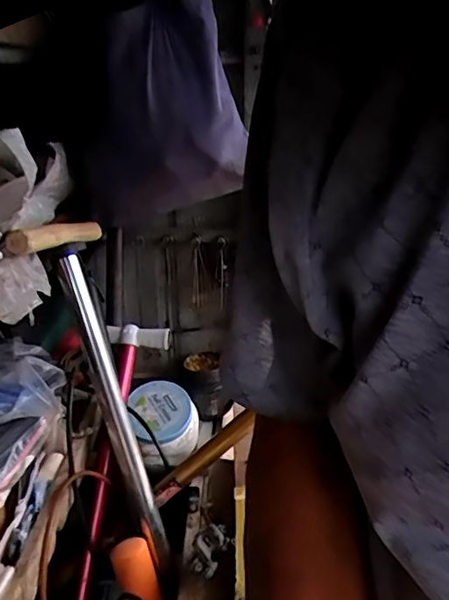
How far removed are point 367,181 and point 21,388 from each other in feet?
2.010

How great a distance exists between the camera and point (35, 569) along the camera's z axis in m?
0.648

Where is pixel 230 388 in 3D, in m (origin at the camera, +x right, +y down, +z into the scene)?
(0.004, 0.057, 0.339)

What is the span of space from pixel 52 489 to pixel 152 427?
21.5 centimetres

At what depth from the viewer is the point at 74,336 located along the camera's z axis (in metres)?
1.032

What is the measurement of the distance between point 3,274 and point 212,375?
0.533 m

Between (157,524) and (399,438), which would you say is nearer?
(399,438)

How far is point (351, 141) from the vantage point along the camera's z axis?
0.210 meters

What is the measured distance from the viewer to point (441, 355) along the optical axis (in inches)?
7.19

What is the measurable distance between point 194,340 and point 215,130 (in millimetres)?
481

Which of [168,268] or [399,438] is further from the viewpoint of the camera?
[168,268]

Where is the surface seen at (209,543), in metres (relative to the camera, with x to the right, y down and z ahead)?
(-0.019, 0.326, 0.710)

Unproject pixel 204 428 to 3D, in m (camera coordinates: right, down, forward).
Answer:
(-0.038, 0.251, 1.031)

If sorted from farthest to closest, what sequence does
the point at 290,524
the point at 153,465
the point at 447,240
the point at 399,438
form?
1. the point at 153,465
2. the point at 290,524
3. the point at 399,438
4. the point at 447,240

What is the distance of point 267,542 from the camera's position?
291 millimetres

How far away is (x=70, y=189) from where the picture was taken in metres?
0.820

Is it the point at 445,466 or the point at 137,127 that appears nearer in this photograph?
the point at 445,466

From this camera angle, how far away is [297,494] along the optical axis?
1.007 feet

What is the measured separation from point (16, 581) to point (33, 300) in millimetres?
314

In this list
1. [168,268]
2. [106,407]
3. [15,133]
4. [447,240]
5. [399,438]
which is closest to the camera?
[447,240]

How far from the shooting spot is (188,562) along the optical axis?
2.328ft

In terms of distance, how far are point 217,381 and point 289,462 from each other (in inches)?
28.01

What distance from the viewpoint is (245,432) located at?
0.868m
